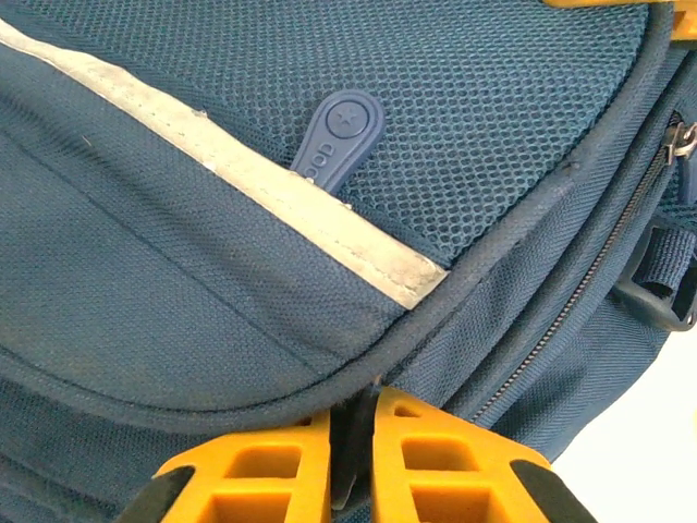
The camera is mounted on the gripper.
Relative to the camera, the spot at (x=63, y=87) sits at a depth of 91mm.
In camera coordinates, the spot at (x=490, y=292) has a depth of 98mm.
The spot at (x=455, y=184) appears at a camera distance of 84mm.
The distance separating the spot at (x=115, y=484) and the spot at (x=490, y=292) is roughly 92mm.
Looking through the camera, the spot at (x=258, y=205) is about 82mm away.
